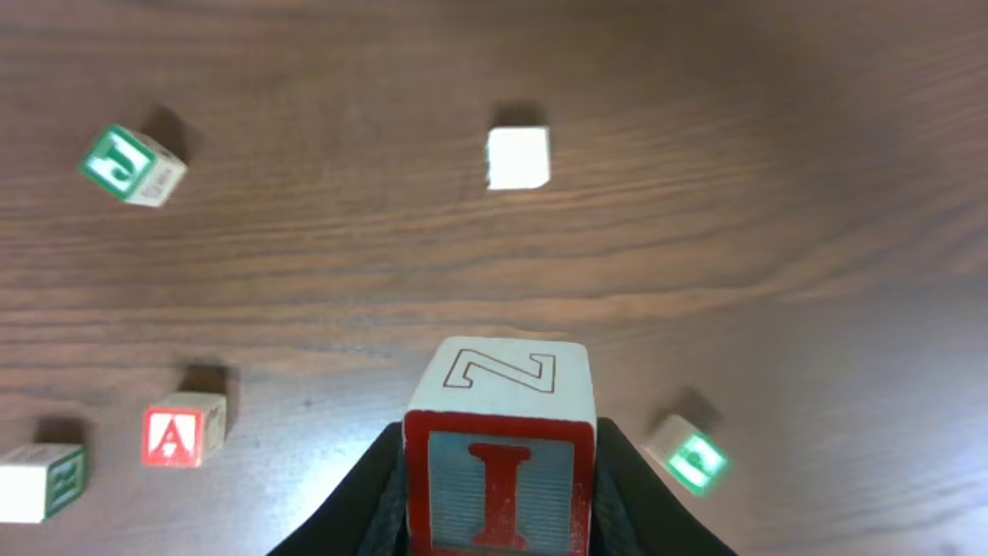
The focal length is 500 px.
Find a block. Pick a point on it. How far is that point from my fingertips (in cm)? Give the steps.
Where the fingertips would meet: pixel (488, 459), depth ≈ 9.5 cm
Block: pixel (499, 425), depth ≈ 7.6 cm
Forward = object depth - fingertip depth = 7.6 - 9.5 = -1.9 cm
Right of the fingertips ≈ 0.2 cm
Down from the fingertips ≈ -1.2 cm
Straight-line distance = sqrt(forward^2 + right^2 + down^2) = sqrt((-1.9)^2 + 0.2^2 + (-1.2)^2) = 2.3 cm
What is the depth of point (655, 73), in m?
0.306
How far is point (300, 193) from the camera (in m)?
0.294
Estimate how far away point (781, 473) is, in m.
0.325
